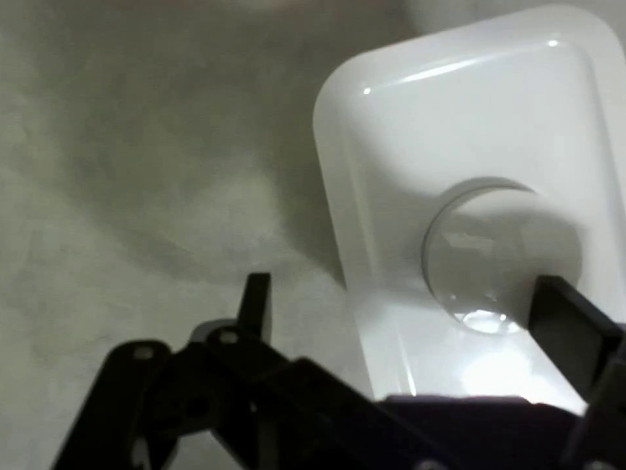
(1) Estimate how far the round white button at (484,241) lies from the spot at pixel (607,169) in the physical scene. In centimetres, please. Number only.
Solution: 5.3
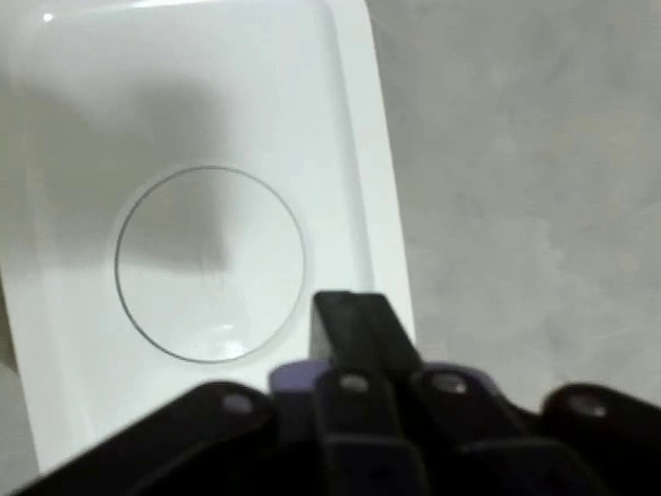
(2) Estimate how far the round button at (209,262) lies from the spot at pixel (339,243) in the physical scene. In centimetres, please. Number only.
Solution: 3.5
